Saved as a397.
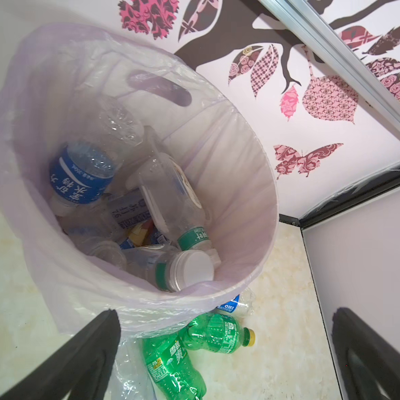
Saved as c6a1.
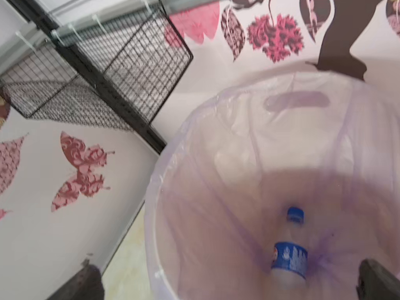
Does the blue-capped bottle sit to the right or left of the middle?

right

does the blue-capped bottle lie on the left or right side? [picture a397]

left

